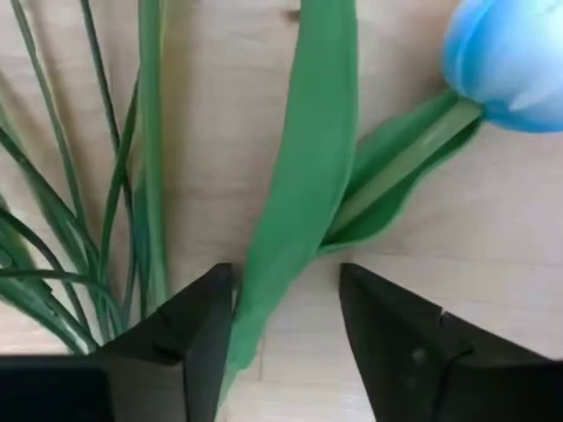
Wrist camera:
Taking depth into account, pixel (202, 86) and the broad green leaf at (299, 201) are 3.6 cm apart.
The broad green leaf at (299, 201) is at a depth of 9.5 cm.
The picture puts pixel (202, 86) at a depth of 8.9 cm.
